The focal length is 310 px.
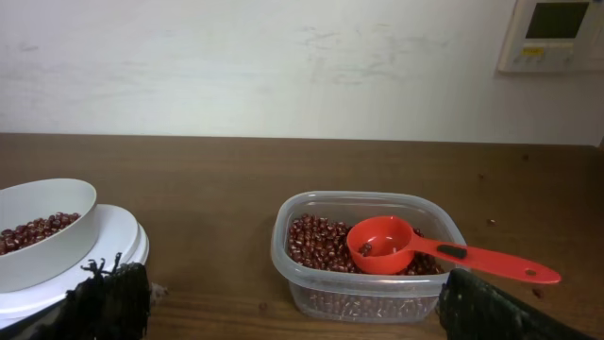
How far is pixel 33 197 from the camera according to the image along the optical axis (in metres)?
0.314

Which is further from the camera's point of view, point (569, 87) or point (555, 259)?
point (569, 87)

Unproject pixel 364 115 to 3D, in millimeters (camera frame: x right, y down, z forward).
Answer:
(129, -105, 603)

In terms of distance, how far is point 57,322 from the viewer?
0.060 metres

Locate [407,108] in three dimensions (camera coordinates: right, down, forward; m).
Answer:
(0.209, -0.118, 0.592)

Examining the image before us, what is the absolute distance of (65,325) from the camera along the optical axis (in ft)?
0.204

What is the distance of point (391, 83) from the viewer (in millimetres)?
571

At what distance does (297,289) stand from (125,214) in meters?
0.216

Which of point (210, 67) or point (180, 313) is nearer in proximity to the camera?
point (180, 313)

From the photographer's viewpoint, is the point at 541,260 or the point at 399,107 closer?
the point at 541,260

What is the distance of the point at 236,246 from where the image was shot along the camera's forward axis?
35.4 centimetres

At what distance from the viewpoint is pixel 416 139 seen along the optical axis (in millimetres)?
620

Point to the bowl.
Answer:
(47, 235)

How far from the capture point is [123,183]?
0.477 m

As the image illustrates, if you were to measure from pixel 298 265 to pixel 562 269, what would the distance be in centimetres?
30.0

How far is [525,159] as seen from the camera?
0.557m

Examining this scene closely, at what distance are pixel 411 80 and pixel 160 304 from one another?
1.732 ft

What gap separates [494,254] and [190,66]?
1.830 ft
